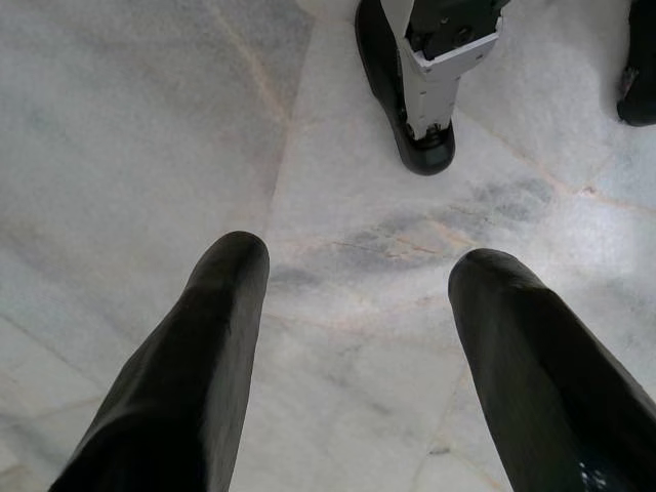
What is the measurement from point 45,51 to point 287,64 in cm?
27.3

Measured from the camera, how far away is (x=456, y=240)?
54.1 cm

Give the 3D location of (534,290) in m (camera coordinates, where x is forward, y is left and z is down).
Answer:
(0.079, -0.038, 0.008)

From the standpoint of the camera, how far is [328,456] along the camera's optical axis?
26.59 inches

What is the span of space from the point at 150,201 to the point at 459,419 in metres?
0.56

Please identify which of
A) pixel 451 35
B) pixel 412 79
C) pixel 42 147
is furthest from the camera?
pixel 42 147

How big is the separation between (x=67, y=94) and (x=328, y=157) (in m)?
0.31

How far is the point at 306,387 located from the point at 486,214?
35.8cm

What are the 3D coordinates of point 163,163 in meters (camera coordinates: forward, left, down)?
(0.506, 0.208, -0.104)

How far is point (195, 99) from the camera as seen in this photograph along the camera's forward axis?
47.9 centimetres

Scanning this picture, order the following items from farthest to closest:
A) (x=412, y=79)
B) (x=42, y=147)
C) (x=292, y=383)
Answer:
(x=292, y=383) > (x=42, y=147) > (x=412, y=79)

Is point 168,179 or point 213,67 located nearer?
point 213,67

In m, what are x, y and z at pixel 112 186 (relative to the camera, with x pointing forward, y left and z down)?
(0.516, 0.277, -0.079)

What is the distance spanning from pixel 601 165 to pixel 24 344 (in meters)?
0.82

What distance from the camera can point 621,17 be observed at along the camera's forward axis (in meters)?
0.46

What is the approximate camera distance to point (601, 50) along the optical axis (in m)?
0.47

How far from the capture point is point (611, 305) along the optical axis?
22.75 inches

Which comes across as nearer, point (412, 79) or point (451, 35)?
point (451, 35)

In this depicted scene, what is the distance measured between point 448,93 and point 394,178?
16.9cm

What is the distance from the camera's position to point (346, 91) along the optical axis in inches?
18.69

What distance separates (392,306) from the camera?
1.889ft

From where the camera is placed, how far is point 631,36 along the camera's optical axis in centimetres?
45.3

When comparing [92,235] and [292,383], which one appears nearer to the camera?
[92,235]
